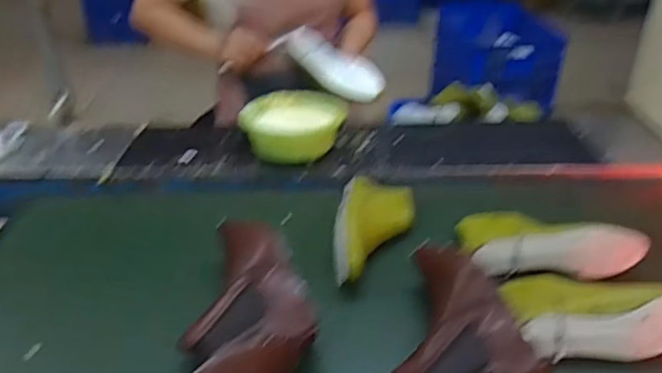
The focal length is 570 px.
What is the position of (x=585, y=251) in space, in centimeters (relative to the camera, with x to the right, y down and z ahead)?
(36.5, 9.2, 82.1)

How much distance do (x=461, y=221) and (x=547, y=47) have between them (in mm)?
1848

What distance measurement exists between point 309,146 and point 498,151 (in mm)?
359

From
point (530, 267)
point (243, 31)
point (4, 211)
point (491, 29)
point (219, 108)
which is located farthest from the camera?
point (491, 29)

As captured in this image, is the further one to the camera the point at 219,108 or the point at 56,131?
the point at 219,108

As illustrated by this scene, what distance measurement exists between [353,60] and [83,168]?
1.841 feet

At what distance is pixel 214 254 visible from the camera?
0.88 meters

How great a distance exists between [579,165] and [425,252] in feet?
1.44

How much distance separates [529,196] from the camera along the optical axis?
3.303ft

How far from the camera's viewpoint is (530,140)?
1136 millimetres

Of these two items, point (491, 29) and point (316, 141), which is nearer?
point (316, 141)

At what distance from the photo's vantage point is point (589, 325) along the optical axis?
695mm

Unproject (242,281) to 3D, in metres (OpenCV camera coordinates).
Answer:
(-0.110, 0.118, 0.708)

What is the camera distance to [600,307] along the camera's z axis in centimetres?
69.7

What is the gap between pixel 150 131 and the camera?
1.19m

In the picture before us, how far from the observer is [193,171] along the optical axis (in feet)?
3.45

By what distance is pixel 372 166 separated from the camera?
1.06m

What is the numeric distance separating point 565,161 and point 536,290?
38.4 centimetres

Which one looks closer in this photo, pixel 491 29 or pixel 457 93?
pixel 457 93

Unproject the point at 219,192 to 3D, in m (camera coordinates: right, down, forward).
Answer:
(-0.198, 0.011, 1.022)

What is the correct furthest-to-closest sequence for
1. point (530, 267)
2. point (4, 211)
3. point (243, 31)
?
point (243, 31) > point (4, 211) > point (530, 267)

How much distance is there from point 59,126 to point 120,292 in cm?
59.2

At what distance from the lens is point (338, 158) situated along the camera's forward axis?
107.9 cm
